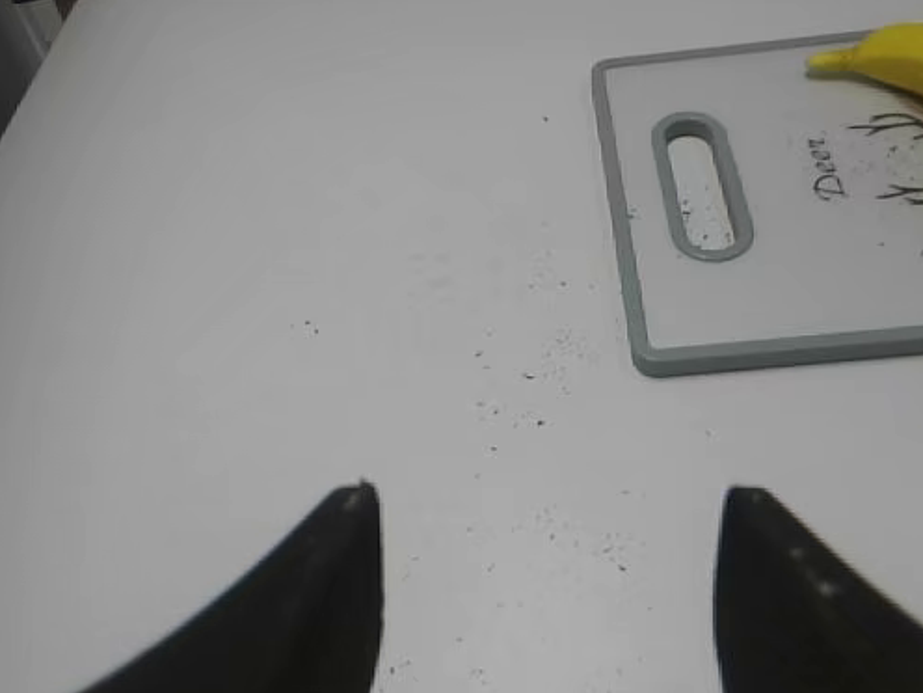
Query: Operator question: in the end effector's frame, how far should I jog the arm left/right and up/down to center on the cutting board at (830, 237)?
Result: right 5.5 inches and down 1.9 inches
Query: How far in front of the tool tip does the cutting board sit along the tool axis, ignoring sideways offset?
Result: 12.8 inches
